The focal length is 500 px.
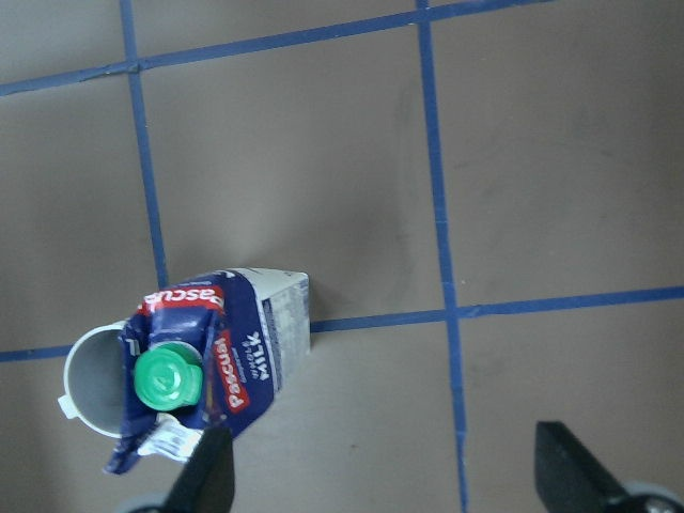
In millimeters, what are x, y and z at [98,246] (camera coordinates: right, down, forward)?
(-216, -9, 437)

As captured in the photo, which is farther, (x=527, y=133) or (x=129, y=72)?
(x=129, y=72)

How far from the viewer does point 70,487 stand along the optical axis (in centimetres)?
46.9

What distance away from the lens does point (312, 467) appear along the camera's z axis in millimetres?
439

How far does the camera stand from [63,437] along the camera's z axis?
46.4 centimetres

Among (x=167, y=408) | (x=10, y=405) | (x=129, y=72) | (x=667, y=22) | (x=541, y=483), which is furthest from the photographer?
(x=10, y=405)

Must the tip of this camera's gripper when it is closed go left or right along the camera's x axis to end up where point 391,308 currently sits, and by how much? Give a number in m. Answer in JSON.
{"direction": "right", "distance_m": 0.028}

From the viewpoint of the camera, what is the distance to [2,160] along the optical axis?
0.437m

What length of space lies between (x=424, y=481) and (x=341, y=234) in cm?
22.5

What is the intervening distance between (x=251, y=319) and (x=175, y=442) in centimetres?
7.8

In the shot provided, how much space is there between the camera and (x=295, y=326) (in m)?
0.372

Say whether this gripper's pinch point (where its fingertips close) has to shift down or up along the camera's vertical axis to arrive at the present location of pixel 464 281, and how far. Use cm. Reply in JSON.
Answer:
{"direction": "up", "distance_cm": 3.7}

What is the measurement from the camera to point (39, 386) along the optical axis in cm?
46.0

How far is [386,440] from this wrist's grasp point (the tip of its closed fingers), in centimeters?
28.8

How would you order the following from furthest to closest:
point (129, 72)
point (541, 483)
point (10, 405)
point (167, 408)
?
point (10, 405) → point (129, 72) → point (167, 408) → point (541, 483)

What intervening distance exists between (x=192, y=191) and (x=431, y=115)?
0.207 meters

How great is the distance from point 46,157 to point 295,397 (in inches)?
11.87

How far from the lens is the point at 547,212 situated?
39.2cm

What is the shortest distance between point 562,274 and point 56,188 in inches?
17.12

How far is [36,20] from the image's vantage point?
419 millimetres

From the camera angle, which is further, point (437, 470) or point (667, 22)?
point (437, 470)

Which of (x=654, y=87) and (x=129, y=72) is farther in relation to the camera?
(x=129, y=72)

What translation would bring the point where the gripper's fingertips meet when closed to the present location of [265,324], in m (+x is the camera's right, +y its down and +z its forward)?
(-0.060, -0.016, 0.147)

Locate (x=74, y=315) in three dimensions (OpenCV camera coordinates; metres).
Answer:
(-0.243, 0.053, 0.448)

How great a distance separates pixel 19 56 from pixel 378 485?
48.5 cm

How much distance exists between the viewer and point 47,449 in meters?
0.467

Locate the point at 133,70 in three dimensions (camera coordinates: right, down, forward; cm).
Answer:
(-17.7, -15.6, 41.6)
